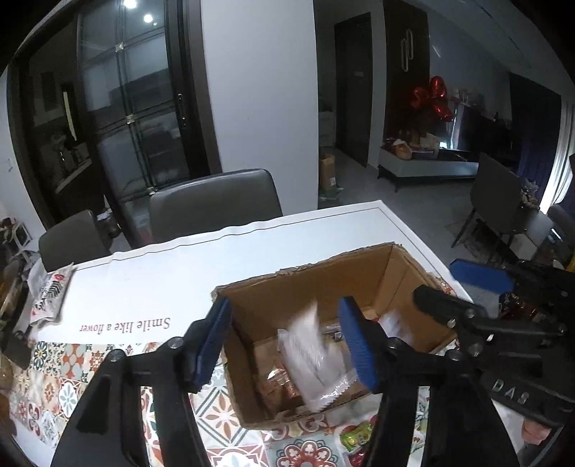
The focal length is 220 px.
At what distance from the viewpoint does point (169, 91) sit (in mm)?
898

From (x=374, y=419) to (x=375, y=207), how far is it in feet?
1.788

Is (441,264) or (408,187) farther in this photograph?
(408,187)

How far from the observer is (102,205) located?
1.769 metres

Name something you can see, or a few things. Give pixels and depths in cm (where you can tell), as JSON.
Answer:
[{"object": "patterned bag", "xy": [49, 291]}, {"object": "open cardboard box", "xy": [406, 273], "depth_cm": 25.4}, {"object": "white snack packet", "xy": [313, 363]}]

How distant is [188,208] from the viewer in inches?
22.17

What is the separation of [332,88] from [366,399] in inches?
144.69

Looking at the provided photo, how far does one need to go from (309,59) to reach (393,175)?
66.21 inches

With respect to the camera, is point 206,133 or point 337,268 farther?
point 206,133

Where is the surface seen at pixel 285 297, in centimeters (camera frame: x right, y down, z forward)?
(0.0, 6.5, 26.3)

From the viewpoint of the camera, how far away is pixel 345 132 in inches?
115.60

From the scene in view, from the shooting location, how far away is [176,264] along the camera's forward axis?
0.474m

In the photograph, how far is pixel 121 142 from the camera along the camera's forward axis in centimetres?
97.9

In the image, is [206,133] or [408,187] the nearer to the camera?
[206,133]

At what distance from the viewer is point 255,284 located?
9.22 inches

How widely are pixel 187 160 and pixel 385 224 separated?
1167 millimetres

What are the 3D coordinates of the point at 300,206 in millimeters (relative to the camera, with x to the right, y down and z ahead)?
(105, -267, 1520)

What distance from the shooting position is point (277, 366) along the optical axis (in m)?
0.288
